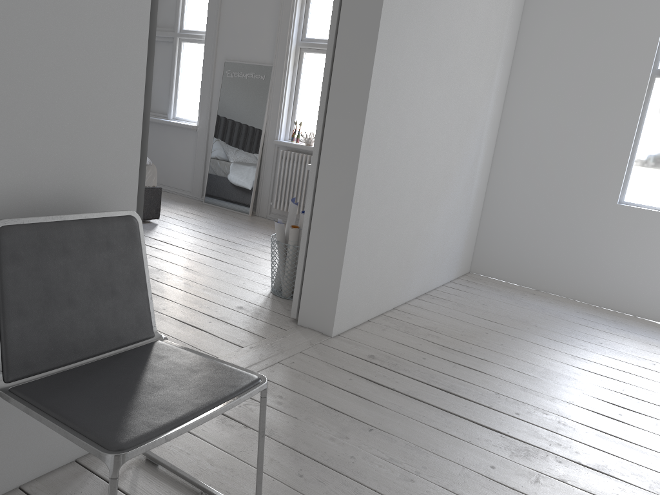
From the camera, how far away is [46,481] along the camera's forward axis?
164cm

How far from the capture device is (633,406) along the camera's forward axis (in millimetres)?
2715

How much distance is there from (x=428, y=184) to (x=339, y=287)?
1101 millimetres

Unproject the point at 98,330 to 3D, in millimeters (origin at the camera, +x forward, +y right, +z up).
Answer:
(1473, -596, -219)

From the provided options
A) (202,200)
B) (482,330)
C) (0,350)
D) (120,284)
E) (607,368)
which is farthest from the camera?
(202,200)

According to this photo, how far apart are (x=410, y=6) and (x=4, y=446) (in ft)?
8.38

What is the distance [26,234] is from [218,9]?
5.35 metres

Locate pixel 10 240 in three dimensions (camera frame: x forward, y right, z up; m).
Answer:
(1.28, -0.72, 0.01)

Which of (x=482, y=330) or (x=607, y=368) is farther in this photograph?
(x=482, y=330)

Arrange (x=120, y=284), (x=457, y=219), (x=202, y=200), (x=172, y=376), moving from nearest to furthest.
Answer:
1. (x=172, y=376)
2. (x=120, y=284)
3. (x=457, y=219)
4. (x=202, y=200)

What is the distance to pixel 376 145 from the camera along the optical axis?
293cm

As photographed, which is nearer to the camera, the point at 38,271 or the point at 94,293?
the point at 38,271

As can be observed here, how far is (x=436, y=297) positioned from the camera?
404 cm

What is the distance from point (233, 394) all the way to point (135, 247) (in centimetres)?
52

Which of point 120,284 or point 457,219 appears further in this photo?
point 457,219

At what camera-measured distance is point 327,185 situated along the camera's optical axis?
2925 mm

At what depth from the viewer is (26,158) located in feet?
4.59

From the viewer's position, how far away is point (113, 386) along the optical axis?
132cm

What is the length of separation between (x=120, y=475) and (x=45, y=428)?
0.86 ft

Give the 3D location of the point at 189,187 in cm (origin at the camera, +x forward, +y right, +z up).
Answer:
(658, -162, 67)

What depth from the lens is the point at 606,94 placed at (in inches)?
167

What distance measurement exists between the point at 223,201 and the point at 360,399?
4.14m

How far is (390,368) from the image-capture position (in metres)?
2.73
